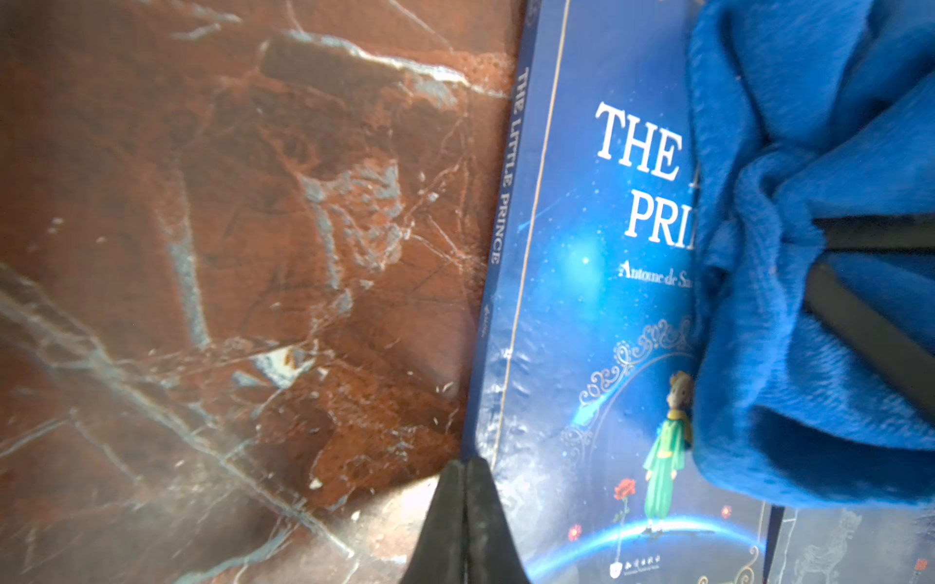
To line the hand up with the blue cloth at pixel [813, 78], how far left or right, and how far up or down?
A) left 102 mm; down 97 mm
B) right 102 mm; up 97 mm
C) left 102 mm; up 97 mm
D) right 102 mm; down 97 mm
B)
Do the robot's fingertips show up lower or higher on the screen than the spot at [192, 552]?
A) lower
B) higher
B)
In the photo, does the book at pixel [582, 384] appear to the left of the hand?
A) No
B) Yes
A)
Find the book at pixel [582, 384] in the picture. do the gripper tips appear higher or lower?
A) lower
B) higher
A)
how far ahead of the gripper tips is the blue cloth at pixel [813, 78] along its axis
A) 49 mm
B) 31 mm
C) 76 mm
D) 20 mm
A)
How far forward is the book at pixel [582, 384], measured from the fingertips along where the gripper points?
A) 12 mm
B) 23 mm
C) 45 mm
B)
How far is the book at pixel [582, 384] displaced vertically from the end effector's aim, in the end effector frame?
up 11 mm
